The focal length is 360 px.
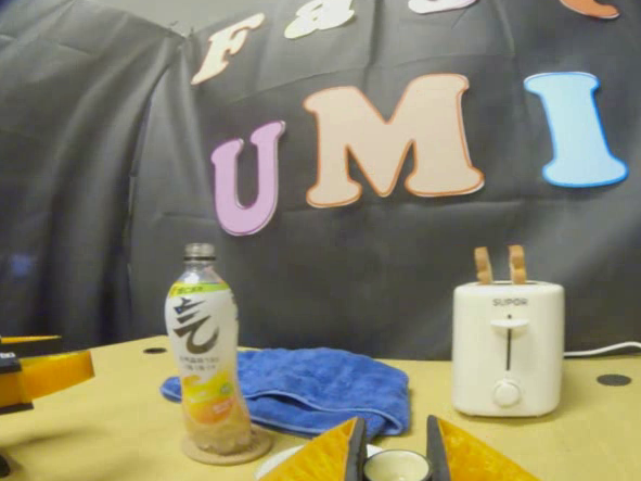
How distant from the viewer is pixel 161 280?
0.953 meters

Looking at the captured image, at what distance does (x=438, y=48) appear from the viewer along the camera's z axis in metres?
0.714

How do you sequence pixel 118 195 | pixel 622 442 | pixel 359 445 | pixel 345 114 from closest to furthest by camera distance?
pixel 359 445, pixel 622 442, pixel 345 114, pixel 118 195

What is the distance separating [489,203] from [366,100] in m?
0.399

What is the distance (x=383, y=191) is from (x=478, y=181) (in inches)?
8.08

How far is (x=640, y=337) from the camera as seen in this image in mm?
455

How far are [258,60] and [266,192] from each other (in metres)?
0.532

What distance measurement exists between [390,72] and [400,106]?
0.129m

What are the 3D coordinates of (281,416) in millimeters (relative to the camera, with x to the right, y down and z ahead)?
(-56, 227, 355)

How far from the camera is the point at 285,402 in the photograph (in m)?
0.383

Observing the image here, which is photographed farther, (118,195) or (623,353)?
(118,195)

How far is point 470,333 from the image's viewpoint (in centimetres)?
36.7

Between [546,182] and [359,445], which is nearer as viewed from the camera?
[359,445]

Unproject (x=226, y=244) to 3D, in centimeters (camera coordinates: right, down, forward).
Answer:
(-26.5, 0.9, 94.5)

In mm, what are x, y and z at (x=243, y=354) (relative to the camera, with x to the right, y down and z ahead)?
(-137, 211, 547)

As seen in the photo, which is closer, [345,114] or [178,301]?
[178,301]

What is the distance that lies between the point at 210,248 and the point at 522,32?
35.17 inches

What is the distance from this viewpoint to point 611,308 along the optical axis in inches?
19.61

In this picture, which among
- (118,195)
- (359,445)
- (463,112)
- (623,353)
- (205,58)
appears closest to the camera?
(359,445)

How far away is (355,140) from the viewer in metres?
0.764

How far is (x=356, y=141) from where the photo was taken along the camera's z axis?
763 mm

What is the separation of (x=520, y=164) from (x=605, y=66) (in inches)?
15.64

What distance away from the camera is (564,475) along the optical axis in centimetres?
17.9
